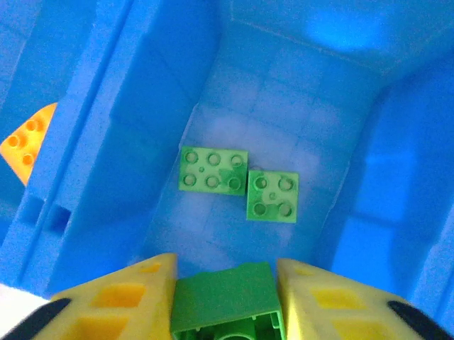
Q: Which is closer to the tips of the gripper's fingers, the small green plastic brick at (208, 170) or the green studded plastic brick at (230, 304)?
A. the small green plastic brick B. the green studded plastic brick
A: B
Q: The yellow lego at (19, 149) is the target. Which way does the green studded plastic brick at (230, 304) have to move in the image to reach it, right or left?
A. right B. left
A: B
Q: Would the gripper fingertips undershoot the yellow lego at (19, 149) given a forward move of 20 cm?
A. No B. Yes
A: A
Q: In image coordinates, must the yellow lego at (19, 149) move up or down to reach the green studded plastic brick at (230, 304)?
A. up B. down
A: B
